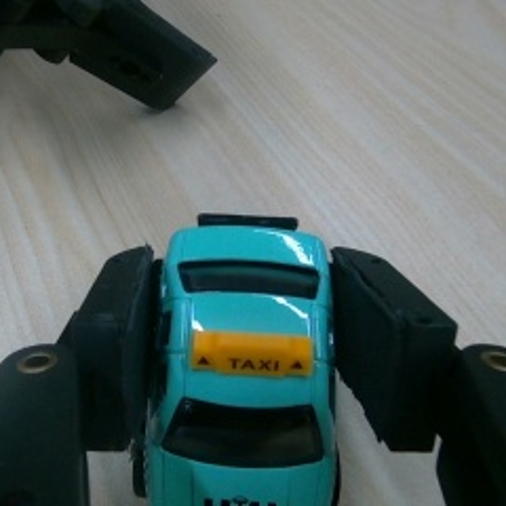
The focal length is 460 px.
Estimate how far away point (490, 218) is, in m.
0.135
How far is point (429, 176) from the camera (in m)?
0.142
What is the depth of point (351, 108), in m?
0.157
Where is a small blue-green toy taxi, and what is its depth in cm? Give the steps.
Pixel: (243, 359)
Opposite edges: (157, 360), (332, 360)
Size in pixels = 332 - 157 = 175 px
Physical size ≈ 2.7 cm
Distance = focal length * physical size / size in pixels = 460 * 2.7 / 175 = 7.1 cm
